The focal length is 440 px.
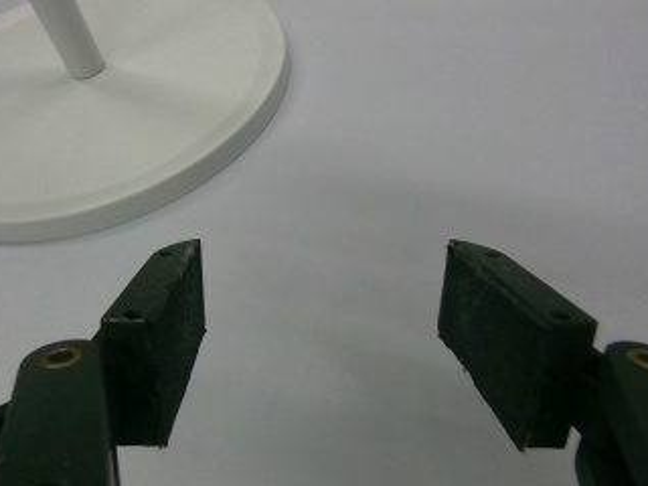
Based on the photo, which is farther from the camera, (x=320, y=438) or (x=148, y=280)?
(x=320, y=438)

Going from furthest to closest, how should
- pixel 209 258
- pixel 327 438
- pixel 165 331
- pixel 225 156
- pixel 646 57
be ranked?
pixel 646 57, pixel 225 156, pixel 209 258, pixel 327 438, pixel 165 331

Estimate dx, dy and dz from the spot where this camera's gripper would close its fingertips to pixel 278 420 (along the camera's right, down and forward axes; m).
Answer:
(-0.011, 0.043, 0.009)

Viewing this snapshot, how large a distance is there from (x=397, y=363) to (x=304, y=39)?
18.2 centimetres

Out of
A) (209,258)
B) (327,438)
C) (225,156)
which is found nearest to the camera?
(327,438)

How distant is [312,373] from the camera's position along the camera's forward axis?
0.425ft

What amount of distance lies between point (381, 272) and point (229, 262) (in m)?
0.053

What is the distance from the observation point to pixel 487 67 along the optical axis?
0.215 meters

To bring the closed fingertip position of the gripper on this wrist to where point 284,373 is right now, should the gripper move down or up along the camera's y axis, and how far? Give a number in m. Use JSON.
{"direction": "down", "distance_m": 0.032}

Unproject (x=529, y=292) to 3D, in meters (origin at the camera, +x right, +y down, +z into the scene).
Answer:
(0.034, 0.008, 0.077)

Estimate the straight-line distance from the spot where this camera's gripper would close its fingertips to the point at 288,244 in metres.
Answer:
0.047

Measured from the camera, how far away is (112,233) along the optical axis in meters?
0.162

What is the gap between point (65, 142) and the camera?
0.181 meters

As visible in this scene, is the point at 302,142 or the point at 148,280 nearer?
the point at 148,280

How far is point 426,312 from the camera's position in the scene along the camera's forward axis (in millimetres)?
141

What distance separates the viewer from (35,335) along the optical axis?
13.8 centimetres

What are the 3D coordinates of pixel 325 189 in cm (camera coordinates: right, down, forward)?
(0.0, -2.1, 17.2)

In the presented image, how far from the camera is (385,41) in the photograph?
232mm

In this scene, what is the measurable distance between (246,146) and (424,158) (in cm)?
7.4

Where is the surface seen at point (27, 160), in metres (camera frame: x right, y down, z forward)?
(-0.126, -0.035, 0.176)

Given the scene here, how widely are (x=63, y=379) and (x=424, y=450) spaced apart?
0.305ft

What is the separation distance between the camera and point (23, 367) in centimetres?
6.0

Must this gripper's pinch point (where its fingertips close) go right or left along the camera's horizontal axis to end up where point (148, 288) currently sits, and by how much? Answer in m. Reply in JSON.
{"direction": "left", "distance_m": 0.029}

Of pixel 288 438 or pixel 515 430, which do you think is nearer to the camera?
pixel 515 430

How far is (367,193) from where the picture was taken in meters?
0.170

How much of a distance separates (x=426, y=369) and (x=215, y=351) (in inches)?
2.48
